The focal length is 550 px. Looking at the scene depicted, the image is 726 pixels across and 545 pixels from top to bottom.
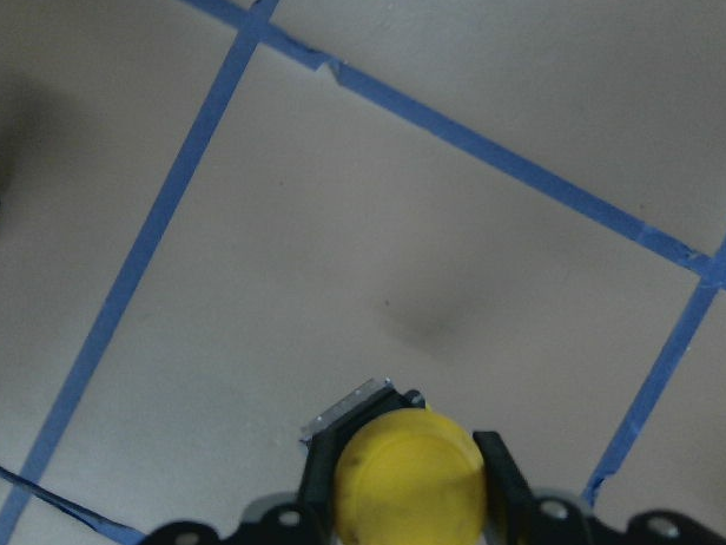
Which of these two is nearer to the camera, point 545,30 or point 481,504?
point 481,504

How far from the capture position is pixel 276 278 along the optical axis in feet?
0.832

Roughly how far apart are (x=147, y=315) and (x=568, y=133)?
0.211 meters

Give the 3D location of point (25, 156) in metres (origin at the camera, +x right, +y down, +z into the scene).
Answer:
(-0.155, -0.053, 0.251)

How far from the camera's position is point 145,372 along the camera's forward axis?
256mm

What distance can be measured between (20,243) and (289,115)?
13.8 centimetres

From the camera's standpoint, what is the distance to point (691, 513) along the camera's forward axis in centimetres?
25.8

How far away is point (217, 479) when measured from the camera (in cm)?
25.9

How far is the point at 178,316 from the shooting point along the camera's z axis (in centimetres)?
25.5

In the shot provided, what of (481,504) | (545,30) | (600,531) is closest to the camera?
(600,531)

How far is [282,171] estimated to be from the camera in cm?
25.1

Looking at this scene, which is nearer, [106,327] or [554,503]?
[554,503]

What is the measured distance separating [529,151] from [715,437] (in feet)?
0.526

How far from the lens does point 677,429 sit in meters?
0.256

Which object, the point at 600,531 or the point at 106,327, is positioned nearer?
the point at 600,531

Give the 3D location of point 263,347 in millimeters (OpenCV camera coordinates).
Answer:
(-46, 35, 255)

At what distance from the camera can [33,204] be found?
25.2 centimetres

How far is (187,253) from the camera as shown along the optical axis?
0.253 m

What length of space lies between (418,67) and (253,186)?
93mm

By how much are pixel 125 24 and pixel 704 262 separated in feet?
0.940

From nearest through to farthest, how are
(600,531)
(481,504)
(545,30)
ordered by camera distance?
1. (600,531)
2. (481,504)
3. (545,30)

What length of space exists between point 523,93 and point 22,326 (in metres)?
0.255

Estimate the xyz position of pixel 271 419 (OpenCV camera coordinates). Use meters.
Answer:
(-0.043, 0.069, 0.257)
